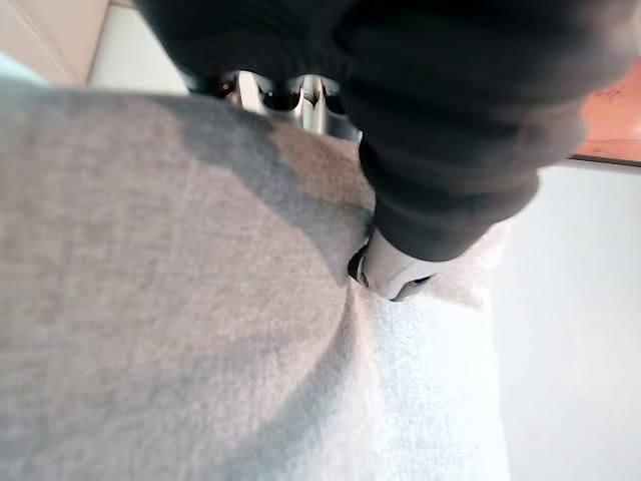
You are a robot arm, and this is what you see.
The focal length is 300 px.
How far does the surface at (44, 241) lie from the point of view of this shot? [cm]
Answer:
I'd say 8 cm.
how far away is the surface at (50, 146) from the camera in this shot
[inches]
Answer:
Close to 3 in.
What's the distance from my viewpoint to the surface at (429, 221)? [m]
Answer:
Its depth is about 0.07 m.
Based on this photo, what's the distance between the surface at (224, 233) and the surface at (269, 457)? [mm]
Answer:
Estimated: 70 mm.
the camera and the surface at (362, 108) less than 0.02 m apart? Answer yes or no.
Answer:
no
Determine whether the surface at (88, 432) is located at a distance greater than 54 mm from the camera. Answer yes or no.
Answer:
yes
